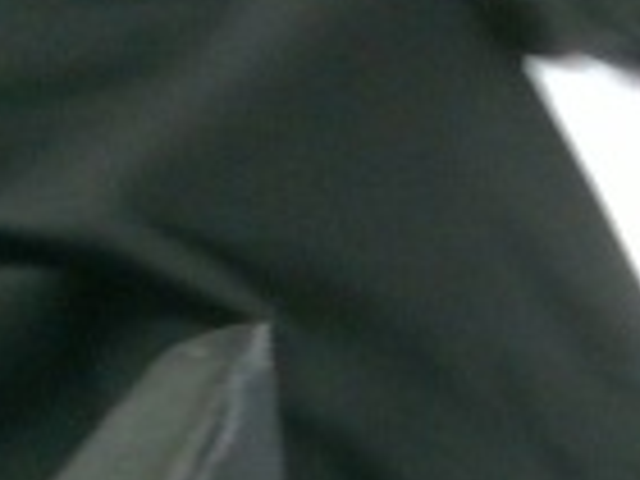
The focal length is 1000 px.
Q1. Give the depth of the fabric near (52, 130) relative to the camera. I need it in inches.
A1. 7.5 in, roughly.

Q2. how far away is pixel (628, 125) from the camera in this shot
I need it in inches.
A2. The depth is 8.8 in.

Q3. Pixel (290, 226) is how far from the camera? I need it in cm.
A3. It's 18.5 cm away.

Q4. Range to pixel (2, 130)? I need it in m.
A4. Looks like 0.189 m.

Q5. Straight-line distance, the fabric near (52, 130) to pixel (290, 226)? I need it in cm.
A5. Around 4.7 cm, point to point.

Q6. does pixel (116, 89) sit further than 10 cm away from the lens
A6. Yes

